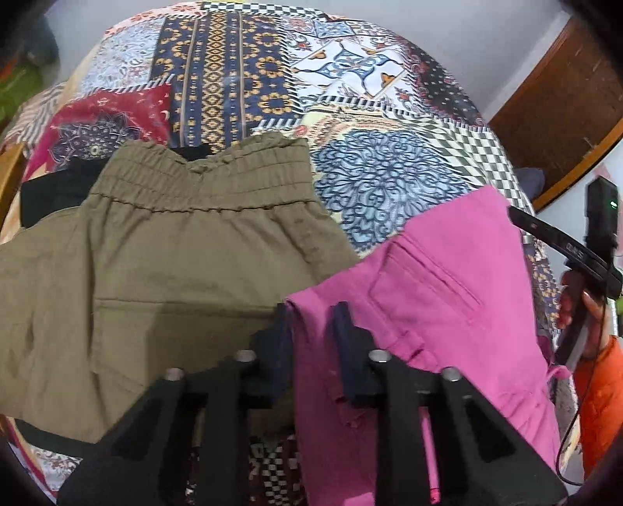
patchwork bedspread pixel: <381, 183>
farther object (the pink pants near <440, 311> | pixel <198, 106>): Pixel <198, 106>
